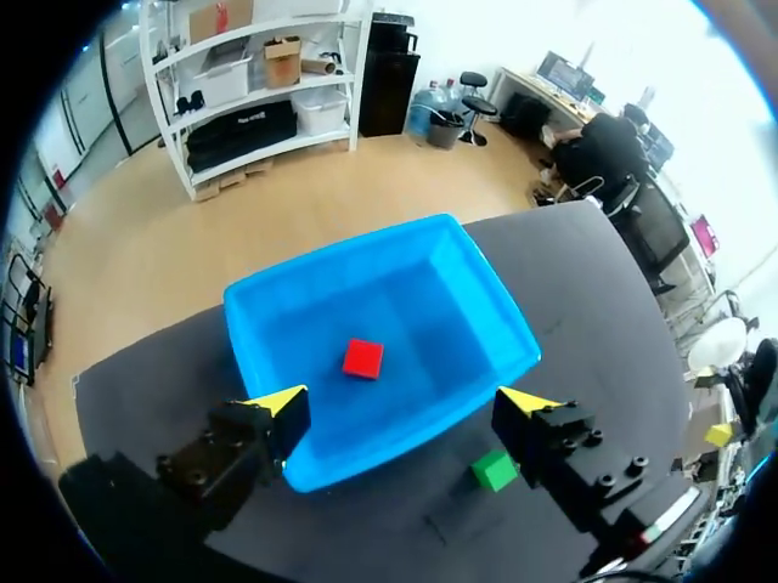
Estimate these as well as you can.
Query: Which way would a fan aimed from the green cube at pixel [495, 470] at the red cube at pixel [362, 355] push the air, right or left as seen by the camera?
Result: Left
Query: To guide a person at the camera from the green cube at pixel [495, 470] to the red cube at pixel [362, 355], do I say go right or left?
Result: Left
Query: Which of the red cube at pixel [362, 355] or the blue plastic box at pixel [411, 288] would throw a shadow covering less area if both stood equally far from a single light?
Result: The red cube
